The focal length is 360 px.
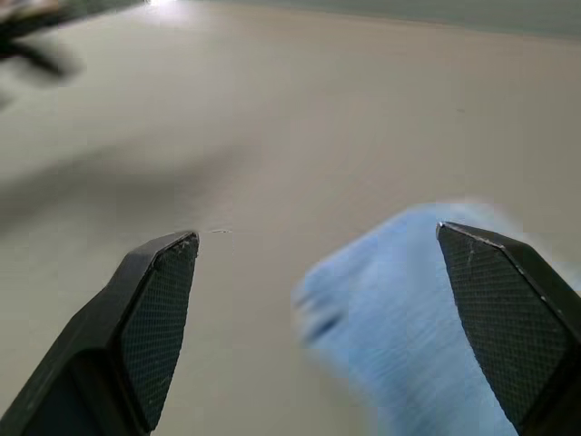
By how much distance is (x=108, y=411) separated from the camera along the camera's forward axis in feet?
0.20

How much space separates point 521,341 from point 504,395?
0.01m

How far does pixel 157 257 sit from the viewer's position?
3.02 inches

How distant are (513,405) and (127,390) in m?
0.07

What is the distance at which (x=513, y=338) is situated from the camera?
0.07 metres

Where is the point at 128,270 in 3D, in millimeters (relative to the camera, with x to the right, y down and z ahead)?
(-32, 11, 72)

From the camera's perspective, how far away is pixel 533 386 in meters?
0.07

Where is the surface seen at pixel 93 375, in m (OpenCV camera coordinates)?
(-0.032, 0.026, 0.058)

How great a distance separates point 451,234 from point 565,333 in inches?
1.64

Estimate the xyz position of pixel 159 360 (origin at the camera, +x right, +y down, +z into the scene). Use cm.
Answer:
(-2.6, 3.0, 7.3)

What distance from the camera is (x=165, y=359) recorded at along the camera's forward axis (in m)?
0.08

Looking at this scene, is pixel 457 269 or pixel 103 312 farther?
pixel 457 269

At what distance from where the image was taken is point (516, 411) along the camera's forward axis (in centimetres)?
7.0

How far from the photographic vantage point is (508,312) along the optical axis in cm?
7.2

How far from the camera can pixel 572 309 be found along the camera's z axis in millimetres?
62

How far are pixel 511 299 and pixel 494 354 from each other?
15 mm

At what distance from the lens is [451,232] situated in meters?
0.10

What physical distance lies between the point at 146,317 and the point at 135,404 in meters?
0.01

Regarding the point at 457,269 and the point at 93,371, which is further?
the point at 457,269

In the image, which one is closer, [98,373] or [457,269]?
[98,373]

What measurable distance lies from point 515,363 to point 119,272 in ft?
0.27
